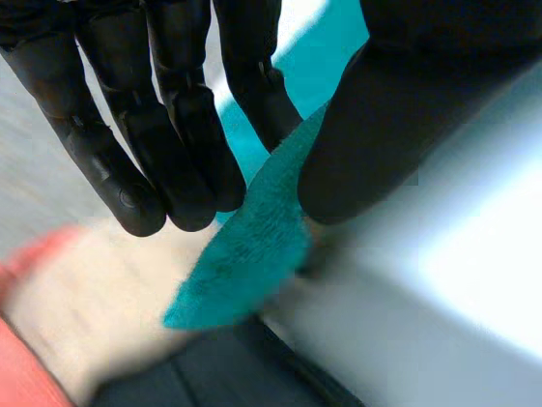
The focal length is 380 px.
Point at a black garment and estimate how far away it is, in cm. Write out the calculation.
Position in the image: (213, 406)
Edges: (99, 390), (347, 390)
Size in pixels = 347 − 99 = 248 px
Physical size ≈ 13.5 cm
Distance from the camera = focal length × physical size ÷ size in pixels = 380 × 13.5 ÷ 248 = 20.7 cm
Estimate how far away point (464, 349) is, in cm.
16.8
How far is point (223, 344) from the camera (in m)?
0.215
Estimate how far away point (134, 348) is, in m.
0.221
